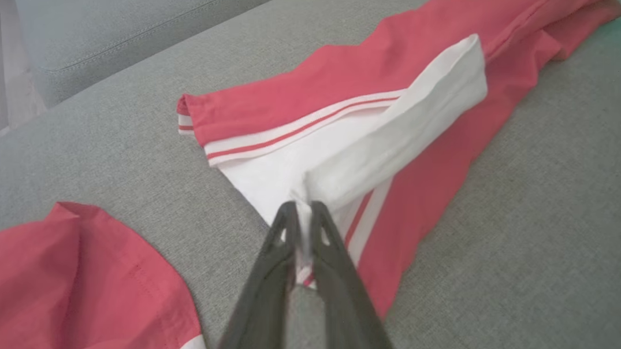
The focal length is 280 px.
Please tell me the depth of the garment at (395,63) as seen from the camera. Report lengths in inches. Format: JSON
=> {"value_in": 8.1}
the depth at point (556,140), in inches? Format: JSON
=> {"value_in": 7.8}
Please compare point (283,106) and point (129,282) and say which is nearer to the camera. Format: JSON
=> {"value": "point (129,282)"}
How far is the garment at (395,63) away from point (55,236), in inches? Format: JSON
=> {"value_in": 9.3}
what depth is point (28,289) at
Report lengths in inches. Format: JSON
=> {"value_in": 5.1}
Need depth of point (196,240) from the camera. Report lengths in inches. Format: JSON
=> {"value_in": 6.7}
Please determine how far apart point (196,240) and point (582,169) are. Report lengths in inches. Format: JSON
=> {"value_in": 10.2}
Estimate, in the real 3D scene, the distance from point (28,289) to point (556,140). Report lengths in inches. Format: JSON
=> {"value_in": 13.2}
